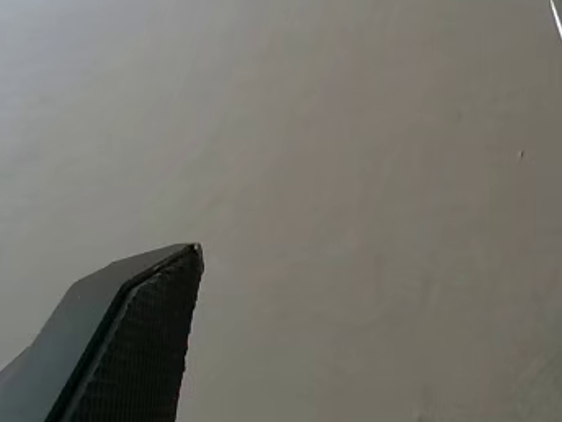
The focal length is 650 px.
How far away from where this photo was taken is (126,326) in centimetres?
7.5

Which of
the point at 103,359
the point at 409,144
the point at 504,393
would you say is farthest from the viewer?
the point at 409,144

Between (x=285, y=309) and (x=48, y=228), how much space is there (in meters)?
0.075

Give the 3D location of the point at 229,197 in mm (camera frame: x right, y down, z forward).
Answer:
(-15, -4, 199)

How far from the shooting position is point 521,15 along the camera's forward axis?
9.15 inches

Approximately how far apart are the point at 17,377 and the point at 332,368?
11.1 centimetres

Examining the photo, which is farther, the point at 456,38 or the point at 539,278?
the point at 456,38

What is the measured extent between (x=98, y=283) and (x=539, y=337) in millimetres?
129

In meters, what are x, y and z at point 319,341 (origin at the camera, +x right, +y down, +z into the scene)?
(0.011, 0.035, 0.173)

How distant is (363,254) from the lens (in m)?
0.186

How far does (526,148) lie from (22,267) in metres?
0.157

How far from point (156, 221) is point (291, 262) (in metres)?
0.043

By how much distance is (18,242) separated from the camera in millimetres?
196

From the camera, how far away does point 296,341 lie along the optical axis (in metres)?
0.173

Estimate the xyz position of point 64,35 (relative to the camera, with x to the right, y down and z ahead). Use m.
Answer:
(-0.075, -0.062, 0.238)

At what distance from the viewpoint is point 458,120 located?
209mm

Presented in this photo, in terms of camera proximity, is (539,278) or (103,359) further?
(539,278)

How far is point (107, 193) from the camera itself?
0.665ft

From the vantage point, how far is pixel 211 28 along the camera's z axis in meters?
0.236

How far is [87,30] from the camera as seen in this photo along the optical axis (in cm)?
23.8

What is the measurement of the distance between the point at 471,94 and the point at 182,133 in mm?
97

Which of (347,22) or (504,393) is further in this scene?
(347,22)

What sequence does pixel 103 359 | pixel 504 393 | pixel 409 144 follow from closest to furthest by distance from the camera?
pixel 103 359 → pixel 504 393 → pixel 409 144
